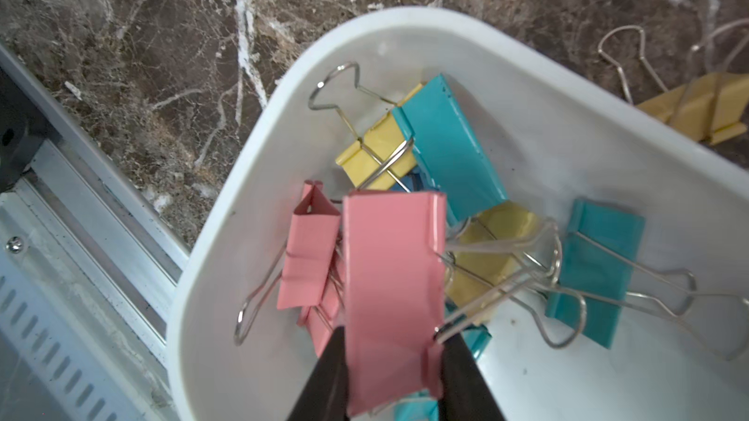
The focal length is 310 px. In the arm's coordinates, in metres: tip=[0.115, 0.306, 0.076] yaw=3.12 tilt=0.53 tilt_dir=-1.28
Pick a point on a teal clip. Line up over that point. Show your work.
Teal clip: at (454, 164)
Going straight down, the gripper lands at: (391, 345)
Error right in the image: about 0.019 m
Error up in the image: about 0.052 m
Image right, in the arm's axes = (cos(yaw), sin(yaw)) = (cos(3.12), sin(3.12)) = (-1.000, 0.022)
Image up, in the arm's axes = (-sin(yaw), cos(yaw)) = (-0.022, -1.000)
Move = error right * image right + error up * image up = 0.019 * (-1.000, 0.022) + 0.052 * (-0.022, -1.000) = (-0.020, -0.052) m
Target = tip + move = (0.115, 0.306) + (-0.020, -0.052) = (0.095, 0.254) m
Distance to move = sqrt((-0.020)^2 + (-0.052)^2) = 0.056 m
Lined up before the move (within 0.02 m)? 0.056 >= 0.02, so no
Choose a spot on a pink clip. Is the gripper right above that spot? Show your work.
Pink clip: at (394, 335)
Going straight down, the gripper lands at: (391, 345)
Error right in the image: about 0.003 m
Error up in the image: about 0.011 m
Image right, in the arm's axes = (cos(yaw), sin(yaw)) = (cos(3.12), sin(3.12)) = (-1.000, 0.022)
Image up, in the arm's axes = (-sin(yaw), cos(yaw)) = (-0.022, -1.000)
Move = error right * image right + error up * image up = 0.003 * (-1.000, 0.022) + 0.011 * (-0.022, -1.000) = (-0.003, -0.011) m
Target = tip + move = (0.115, 0.306) + (-0.003, -0.011) = (0.112, 0.295) m
Distance to move = sqrt((-0.003)^2 + (-0.011)^2) = 0.011 m
Lined up (within 0.02 m)? 0.011 < 0.02, so yes
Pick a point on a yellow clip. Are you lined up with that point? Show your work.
Yellow clip: at (382, 138)
Going straight down, the gripper lands at: (391, 345)
Error right in the image: about -0.012 m
Error up in the image: about 0.064 m
Image right, in the arm's axes = (cos(yaw), sin(yaw)) = (cos(3.12), sin(3.12)) = (-1.000, 0.022)
Image up, in the arm's axes = (-sin(yaw), cos(yaw)) = (-0.022, -1.000)
Move = error right * image right + error up * image up = -0.012 * (-1.000, 0.022) + 0.064 * (-0.022, -1.000) = (0.011, -0.064) m
Target = tip + move = (0.115, 0.306) + (0.011, -0.064) = (0.126, 0.242) m
Distance to move = sqrt(0.011^2 + (-0.064)^2) = 0.065 m
Lined up (within 0.02 m)? 0.065 >= 0.02, so no
